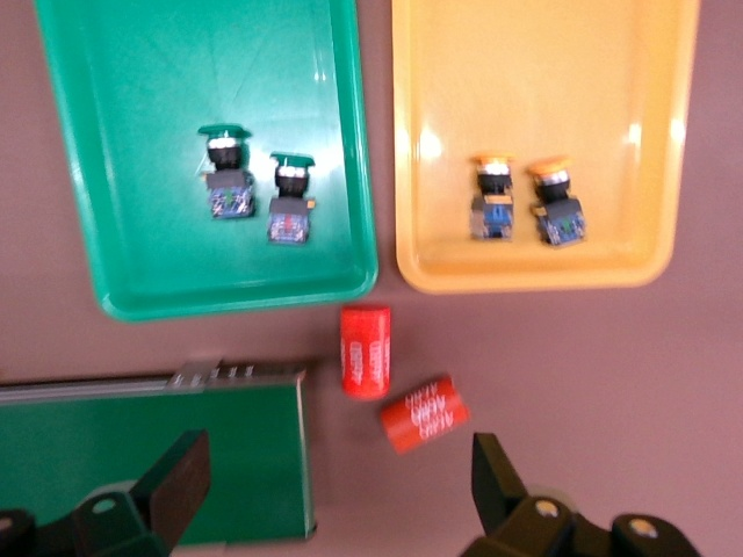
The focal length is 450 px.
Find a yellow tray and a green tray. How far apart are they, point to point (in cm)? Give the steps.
Yellow tray: at (584, 80), depth ≈ 41.6 cm
Green tray: at (145, 70), depth ≈ 38.7 cm
Difference in the image plane ≈ 39.5 cm
Depth difference = 41.6 − 38.7 = 2.9 cm
Total distance = √(difference in the image plane² + depth difference²) = √(39.5² + 2.9²) = 39.6 cm
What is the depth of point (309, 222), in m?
0.418
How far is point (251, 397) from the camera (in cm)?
37.7
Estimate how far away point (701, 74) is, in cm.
42.1
